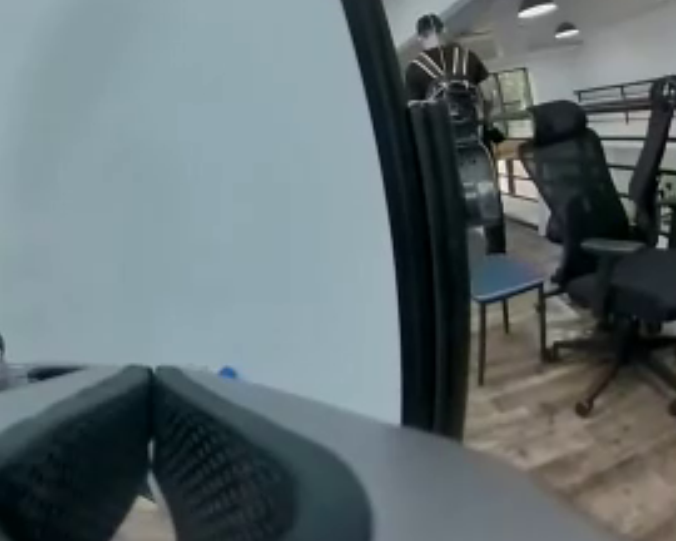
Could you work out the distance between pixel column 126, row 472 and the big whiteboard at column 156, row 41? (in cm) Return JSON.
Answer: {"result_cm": 26.7}
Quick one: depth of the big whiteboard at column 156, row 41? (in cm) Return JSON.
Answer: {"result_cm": 21.8}
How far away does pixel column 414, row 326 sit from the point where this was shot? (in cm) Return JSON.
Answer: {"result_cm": 24.8}
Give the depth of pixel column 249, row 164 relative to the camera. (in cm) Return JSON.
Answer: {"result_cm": 23.8}
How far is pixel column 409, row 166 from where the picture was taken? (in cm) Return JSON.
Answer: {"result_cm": 21.5}
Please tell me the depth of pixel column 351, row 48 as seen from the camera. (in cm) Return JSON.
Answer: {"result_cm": 19.9}
